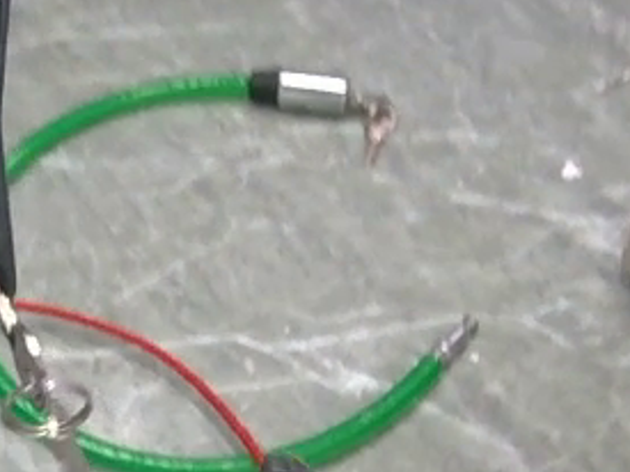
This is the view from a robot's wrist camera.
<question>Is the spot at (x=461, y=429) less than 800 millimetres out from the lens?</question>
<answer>yep</answer>
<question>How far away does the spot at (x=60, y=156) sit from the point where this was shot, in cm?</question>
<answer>59.0 centimetres</answer>
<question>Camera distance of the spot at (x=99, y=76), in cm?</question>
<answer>63.0 centimetres</answer>
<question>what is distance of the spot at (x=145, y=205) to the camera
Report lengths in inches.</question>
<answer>22.6 inches</answer>
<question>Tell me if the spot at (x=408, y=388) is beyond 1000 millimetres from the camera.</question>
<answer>nope</answer>
